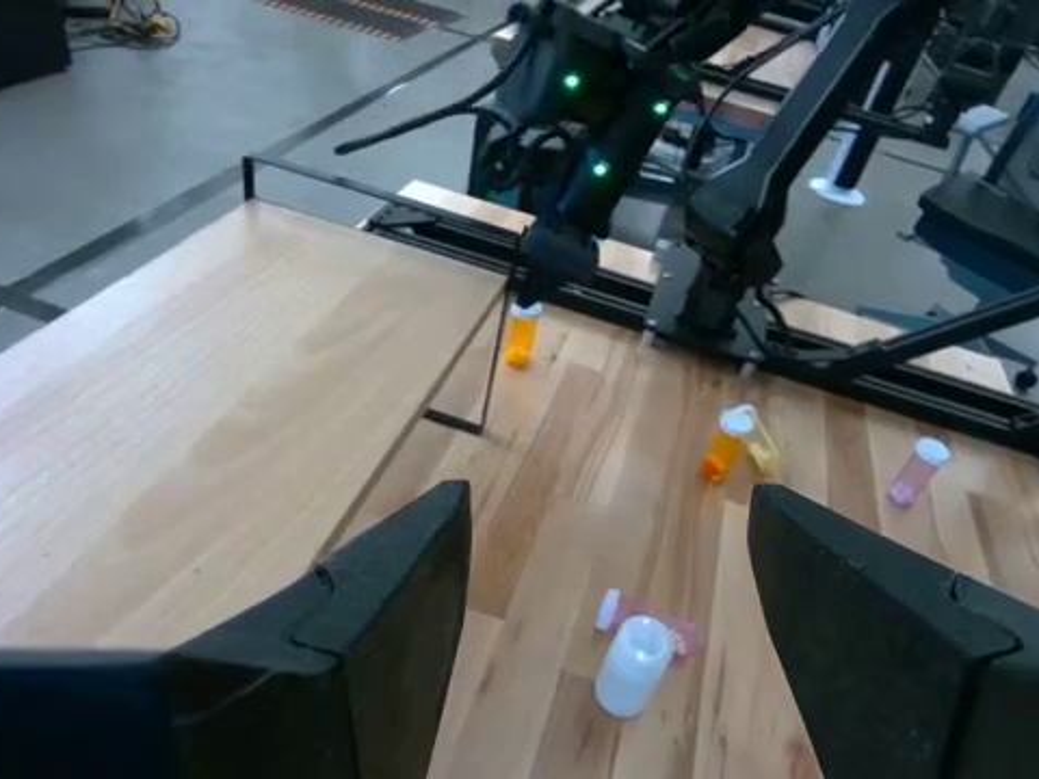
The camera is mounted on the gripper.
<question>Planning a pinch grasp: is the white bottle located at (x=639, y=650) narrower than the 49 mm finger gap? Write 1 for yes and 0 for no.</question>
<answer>1</answer>
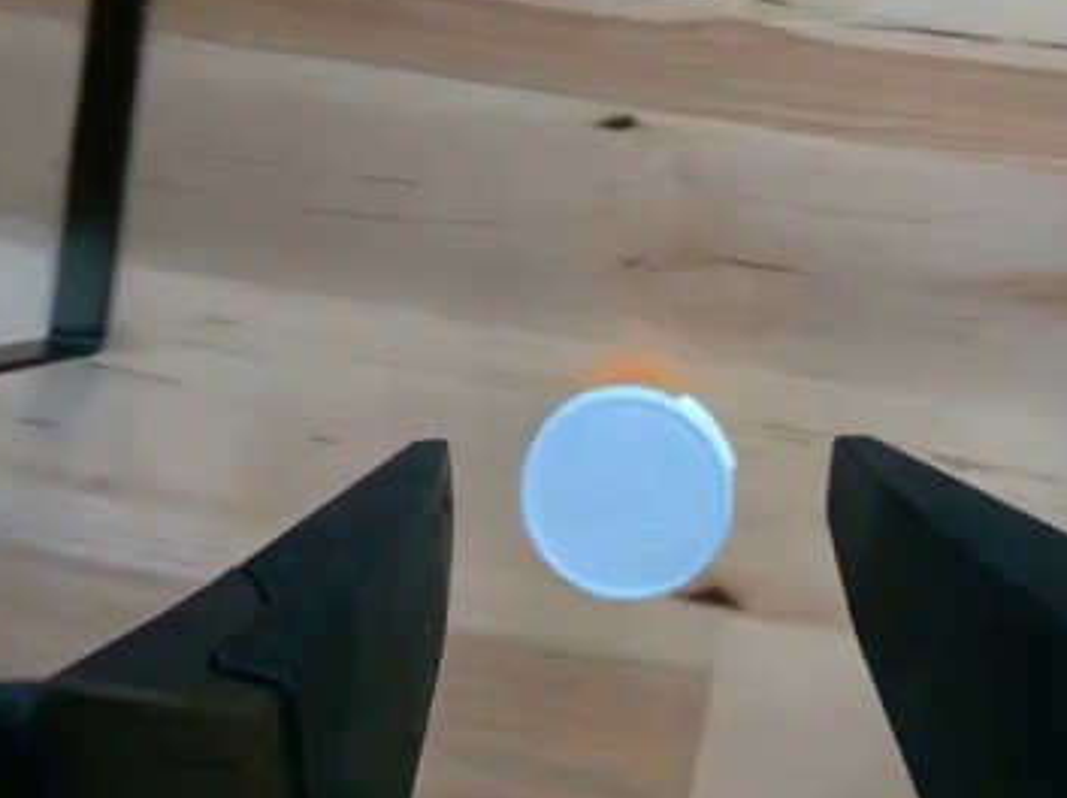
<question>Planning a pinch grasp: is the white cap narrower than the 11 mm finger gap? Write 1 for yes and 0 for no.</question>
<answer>0</answer>
